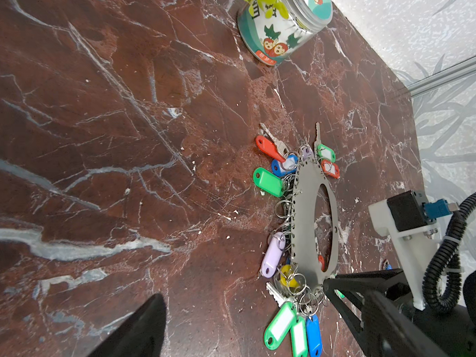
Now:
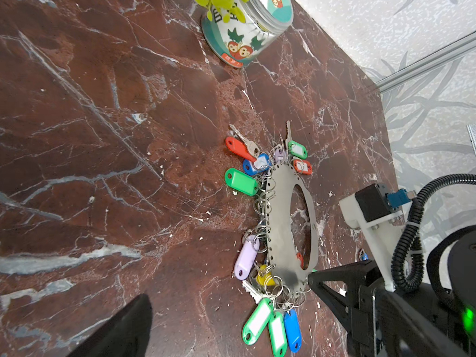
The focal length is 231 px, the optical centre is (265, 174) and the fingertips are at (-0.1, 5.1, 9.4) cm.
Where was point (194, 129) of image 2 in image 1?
[226, 126]
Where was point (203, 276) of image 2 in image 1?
[229, 276]
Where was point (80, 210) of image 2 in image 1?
[116, 201]
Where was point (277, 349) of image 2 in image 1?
[297, 356]
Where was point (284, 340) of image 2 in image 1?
[305, 346]
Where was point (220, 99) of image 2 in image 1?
[252, 96]
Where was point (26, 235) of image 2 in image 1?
[66, 222]
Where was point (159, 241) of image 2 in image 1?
[188, 237]
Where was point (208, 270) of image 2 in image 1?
[233, 270]
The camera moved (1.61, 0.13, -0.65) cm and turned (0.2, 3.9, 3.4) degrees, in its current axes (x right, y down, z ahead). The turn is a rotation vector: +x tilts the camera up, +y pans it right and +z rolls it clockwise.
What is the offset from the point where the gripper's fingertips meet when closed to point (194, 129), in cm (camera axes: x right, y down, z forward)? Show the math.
In image 1: (226, 126)
Lens distortion: small
Corrected for the turn = (226, 126) rotated by (-0.2, -3.9, -3.4) degrees = (207, 129)
Shift in x = 207 - 194 = 13 px
Pixels from centre = 207 - 265 = -58 px
Depth = (focal length * move right - pixels from centre * move ahead) / shift = (231 * 1.61 - (-58) * (-0.65)) / 13 = (371.91 - 37.7) / 13 = 334.21 / 13 = 25.7 cm
Right of the camera ≈ -7.9 cm
Down from the camera ≈ -4.7 cm
Offset = (right, down, depth) - fingertips = (-7.9, -4.7, 25.7) - (-0.1, 5.1, 9.4) = (-7.8, -9.8, 16.3) cm
Between the fingers? no
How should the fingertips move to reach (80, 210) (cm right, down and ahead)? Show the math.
In image 1: (116, 201)
Lens distortion: small
Corrected for the turn = (116, 201) rotated by (-0.2, -3.9, -3.4) degrees = (95, 213)
Shift in x = 95 - 80 = 15 px
Pixels from centre = 95 - 265 = -170 px
Depth = (focal length * move right - pixels from centre * move ahead) / shift = (231 * 1.61 - (-170) * (-0.65)) / 15 = (371.91 - 110.5) / 15 = 261.41 / 15 = 17.4 cm
Right of the camera ≈ -13.9 cm
Down from the camera ≈ 2.5 cm
Offset = (right, down, depth) - fingertips = (-13.9, 2.5, 17.4) - (-0.1, 5.1, 9.4) = (-13.8, -2.6, 8.0) cm
Between the fingers? no
